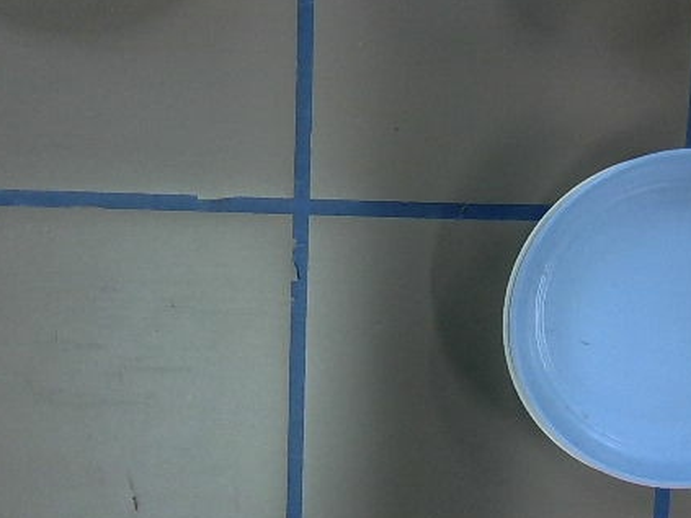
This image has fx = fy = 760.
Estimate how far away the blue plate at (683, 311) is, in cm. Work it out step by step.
Physical size: about 20.8 cm
Edges: (683, 149), (683, 486)
Size in the image = 486 - 149 = 337 px
Depth = focal length * physical size / size in the image = 760 * 20.8 / 337 = 46.9 cm
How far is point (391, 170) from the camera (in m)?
0.471
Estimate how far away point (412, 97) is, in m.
0.466
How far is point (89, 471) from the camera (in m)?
0.488
